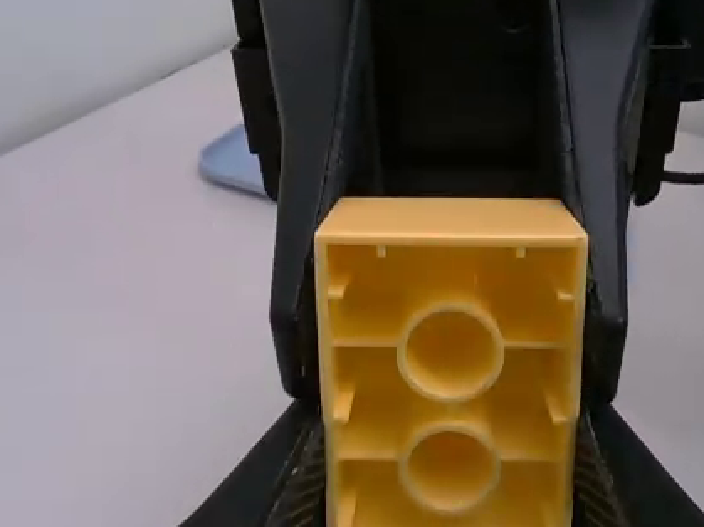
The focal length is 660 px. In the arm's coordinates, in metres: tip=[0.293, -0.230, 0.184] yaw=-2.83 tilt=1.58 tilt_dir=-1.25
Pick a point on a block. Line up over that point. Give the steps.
Block: at (452, 400)
Going straight down, the gripper lands at: (442, 421)
Gap right in the picture ≈ -0.001 m
Gap up in the picture ≈ -0.011 m (as if seen from straight overhead; perspective puts the point's pixel above the landing spot)
Picture right, in the arm's axes = (cos(yaw), sin(yaw)) = (cos(-2.83), sin(-2.83)) = (-0.952, -0.307)
Picture up, in the arm's axes = (-sin(yaw), cos(yaw)) = (0.307, -0.952)
Move = gap right * picture right + gap up * picture up = -0.001 * (-0.952, -0.307) + (-0.011) * (0.307, -0.952) = (-0.002, 0.011) m
Goal = tip + move = (0.293, -0.230) + (-0.002, 0.011) = (0.291, -0.219) m
Length of the move = sqrt((-0.002)^2 + 0.011^2) = 0.011 m
Lined up already (within 0.02 m)? 0.011 < 0.02, so yes
